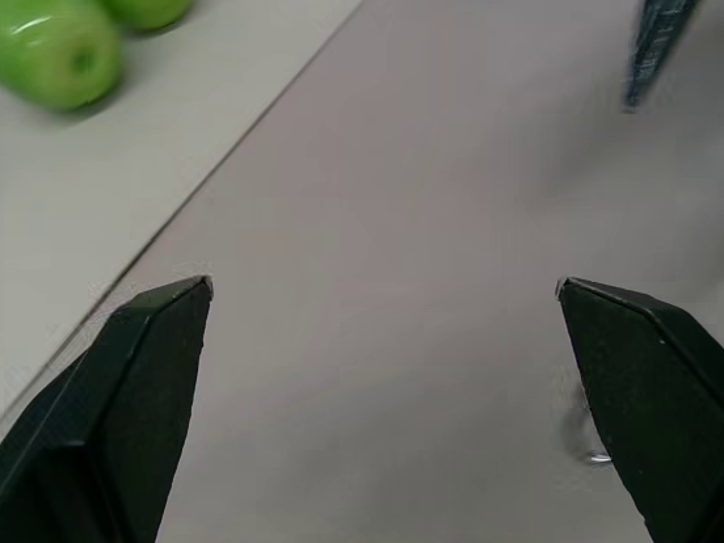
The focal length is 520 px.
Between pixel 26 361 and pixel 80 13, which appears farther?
pixel 80 13

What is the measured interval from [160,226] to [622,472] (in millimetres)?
226

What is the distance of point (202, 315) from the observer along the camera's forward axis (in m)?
0.095

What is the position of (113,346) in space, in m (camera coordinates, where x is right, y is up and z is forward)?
(-0.033, -0.010, 0.067)

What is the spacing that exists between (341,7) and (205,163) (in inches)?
5.89

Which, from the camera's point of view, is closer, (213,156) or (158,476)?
(158,476)

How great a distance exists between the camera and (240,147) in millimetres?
274

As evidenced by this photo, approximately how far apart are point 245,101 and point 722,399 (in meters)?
0.279

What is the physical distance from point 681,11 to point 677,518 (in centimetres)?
15.7

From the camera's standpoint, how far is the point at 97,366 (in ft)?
0.210

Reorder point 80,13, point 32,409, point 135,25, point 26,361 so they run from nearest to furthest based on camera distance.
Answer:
point 32,409 → point 26,361 → point 80,13 → point 135,25

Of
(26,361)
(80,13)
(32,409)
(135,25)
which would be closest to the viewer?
(32,409)

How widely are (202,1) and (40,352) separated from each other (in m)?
0.271

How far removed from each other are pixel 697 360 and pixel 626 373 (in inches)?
0.55

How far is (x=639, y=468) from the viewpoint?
0.079m

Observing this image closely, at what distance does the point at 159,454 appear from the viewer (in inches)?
2.87

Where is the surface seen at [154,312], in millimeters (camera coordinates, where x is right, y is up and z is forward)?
(-30, -6, 74)

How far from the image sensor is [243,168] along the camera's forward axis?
0.266 m

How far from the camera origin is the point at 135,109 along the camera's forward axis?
304mm

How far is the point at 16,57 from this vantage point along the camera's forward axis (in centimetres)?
26.3

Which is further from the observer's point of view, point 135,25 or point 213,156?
point 135,25

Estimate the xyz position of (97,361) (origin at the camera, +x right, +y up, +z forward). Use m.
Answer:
(-0.034, -0.012, 0.065)

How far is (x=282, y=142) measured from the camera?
273 millimetres
